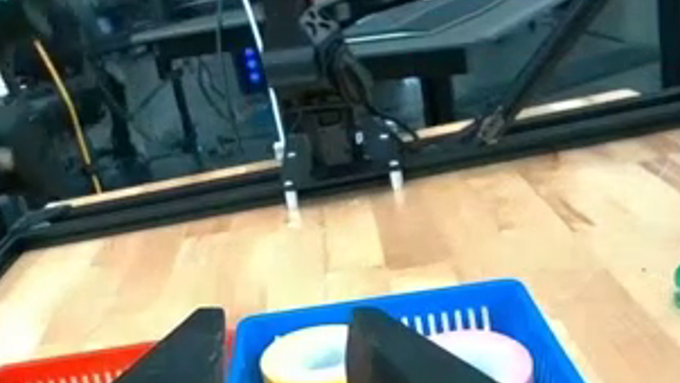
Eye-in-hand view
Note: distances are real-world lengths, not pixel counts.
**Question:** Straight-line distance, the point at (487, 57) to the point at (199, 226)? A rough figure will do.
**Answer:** 61 cm

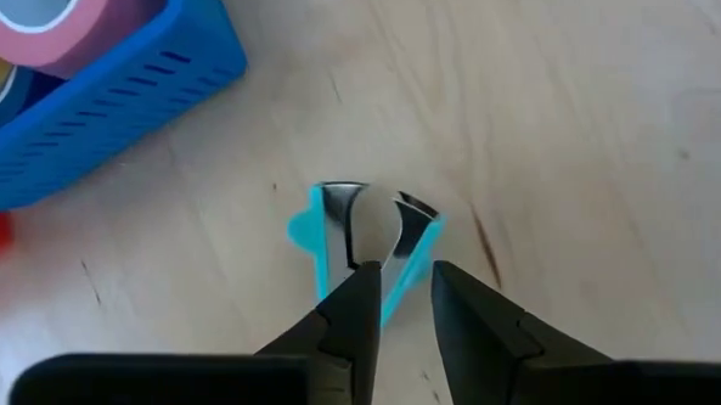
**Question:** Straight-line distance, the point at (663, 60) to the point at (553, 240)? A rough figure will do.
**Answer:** 6 cm

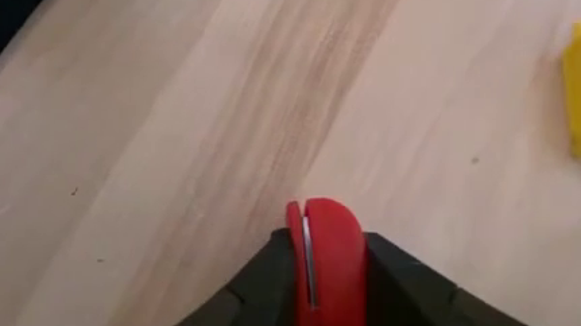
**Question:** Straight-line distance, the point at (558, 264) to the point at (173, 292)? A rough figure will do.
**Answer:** 10 cm

